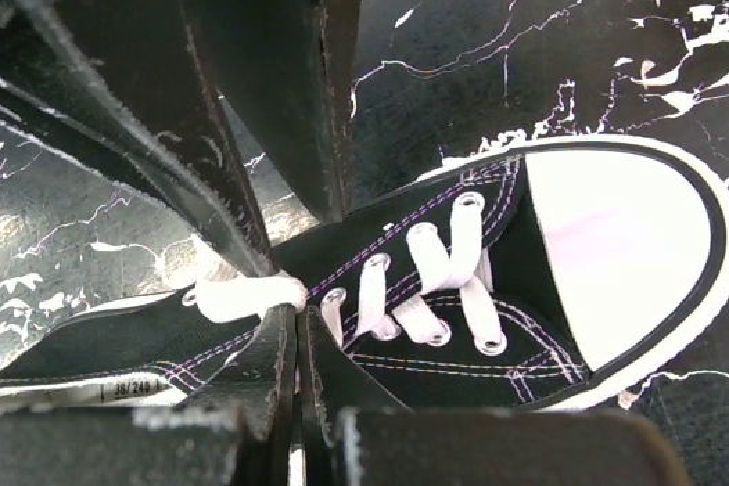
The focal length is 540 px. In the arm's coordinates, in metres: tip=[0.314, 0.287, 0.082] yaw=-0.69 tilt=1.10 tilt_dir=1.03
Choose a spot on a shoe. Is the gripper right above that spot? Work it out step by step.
Shoe: pixel (539, 274)
Going straight down, the gripper lands at: (297, 317)
Gap right in the picture ≈ 0.067 m
Gap up in the picture ≈ 0.012 m
Picture right, in the arm's axes = (cos(yaw), sin(yaw)) = (cos(-0.69), sin(-0.69)) = (0.771, -0.637)
Picture up, in the arm's axes = (-sin(yaw), cos(yaw)) = (0.637, 0.771)
Move = gap right · picture right + gap up · picture up = 0.067 · (0.771, -0.637) + 0.012 · (0.637, 0.771) = (0.059, -0.033) m
Goal = tip + move = (0.314, 0.287) + (0.059, -0.033) = (0.373, 0.254) m
Distance to move = √(0.059² + (-0.033)²) = 0.068 m
Lined up (within 0.02 m)? 0.068 ≥ 0.02, so no
